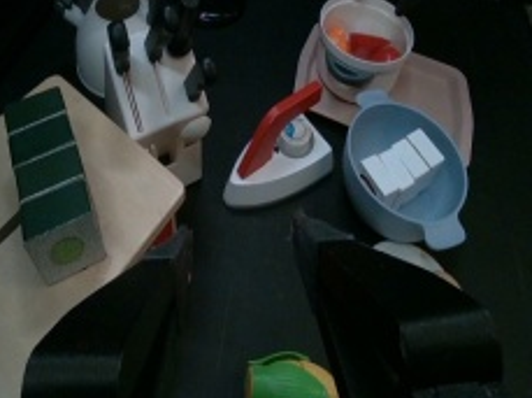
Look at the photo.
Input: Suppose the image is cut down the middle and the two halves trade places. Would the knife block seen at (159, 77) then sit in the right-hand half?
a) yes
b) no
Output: a
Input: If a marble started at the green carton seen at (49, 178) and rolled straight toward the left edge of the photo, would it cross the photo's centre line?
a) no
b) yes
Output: a
